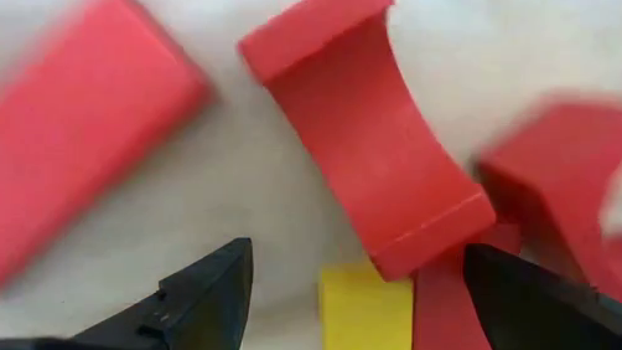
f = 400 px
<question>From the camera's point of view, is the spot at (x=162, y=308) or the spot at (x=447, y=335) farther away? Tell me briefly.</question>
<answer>That would be the spot at (x=447, y=335).</answer>
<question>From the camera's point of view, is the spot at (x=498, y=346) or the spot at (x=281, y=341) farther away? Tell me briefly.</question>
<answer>That would be the spot at (x=281, y=341).</answer>
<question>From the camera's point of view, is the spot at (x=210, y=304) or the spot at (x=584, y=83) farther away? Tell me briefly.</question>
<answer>That would be the spot at (x=584, y=83).</answer>
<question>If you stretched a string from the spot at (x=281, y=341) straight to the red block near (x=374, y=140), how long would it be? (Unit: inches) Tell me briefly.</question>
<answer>Around 2.9 inches.</answer>
